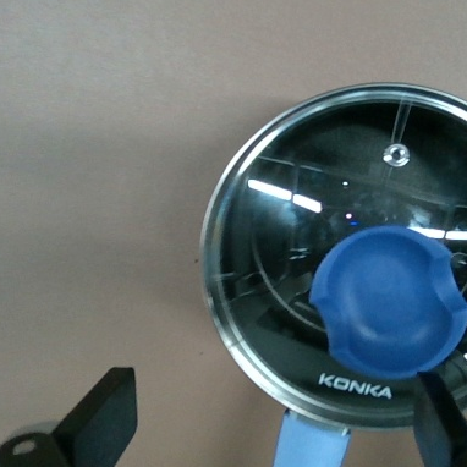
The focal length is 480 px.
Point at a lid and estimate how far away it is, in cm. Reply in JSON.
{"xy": [368, 155], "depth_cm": 22.1}
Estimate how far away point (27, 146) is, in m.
0.32
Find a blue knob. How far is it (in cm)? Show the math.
Location: (388, 298)
Edges: (325, 327), (453, 278)
Size in pixels = sqrt((453 - 325)^2 + (327 - 278)^2) = 137 px
True size: about 5.2 cm
Depth = focal length * true size / size in pixels = 480 * 5.2 / 137 = 18.2 cm
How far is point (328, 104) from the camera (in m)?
0.21
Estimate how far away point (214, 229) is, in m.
0.23
